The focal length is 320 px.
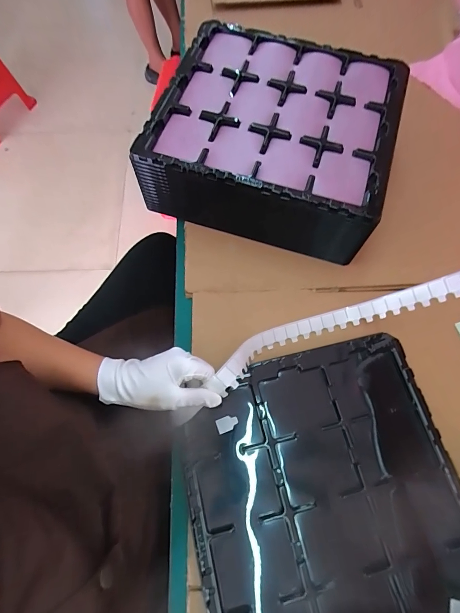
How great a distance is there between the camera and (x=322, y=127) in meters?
0.51

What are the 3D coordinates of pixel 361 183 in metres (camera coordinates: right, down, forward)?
(0.190, -0.178, 0.470)

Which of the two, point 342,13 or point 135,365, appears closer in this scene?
point 135,365

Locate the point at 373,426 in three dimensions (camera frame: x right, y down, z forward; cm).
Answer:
(19.8, 16.6, 44.9)

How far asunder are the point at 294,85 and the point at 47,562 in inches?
26.37

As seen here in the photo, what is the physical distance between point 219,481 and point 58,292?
1.31m

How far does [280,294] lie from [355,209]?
17.4 centimetres

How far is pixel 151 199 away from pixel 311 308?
338mm

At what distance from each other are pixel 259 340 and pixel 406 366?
0.693ft

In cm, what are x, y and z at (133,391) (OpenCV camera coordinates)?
(-11.6, 10.3, 39.1)

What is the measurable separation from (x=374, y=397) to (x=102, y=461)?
360mm

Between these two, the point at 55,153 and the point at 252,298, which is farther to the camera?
the point at 55,153

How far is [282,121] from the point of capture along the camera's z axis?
0.52 metres

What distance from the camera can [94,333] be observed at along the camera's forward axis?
57.4 cm

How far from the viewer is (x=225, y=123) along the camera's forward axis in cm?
52.1

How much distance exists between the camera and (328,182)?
47.3 cm

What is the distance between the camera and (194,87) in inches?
21.47

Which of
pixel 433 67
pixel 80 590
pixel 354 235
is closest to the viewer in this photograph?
pixel 80 590

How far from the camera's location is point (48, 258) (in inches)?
70.94

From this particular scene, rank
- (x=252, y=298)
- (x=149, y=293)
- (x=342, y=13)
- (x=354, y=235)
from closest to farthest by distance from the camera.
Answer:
(x=354, y=235) < (x=252, y=298) < (x=149, y=293) < (x=342, y=13)

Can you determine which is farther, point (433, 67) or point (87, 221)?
point (87, 221)

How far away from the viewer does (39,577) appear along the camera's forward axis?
0.704 feet

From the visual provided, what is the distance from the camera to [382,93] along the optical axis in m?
0.53
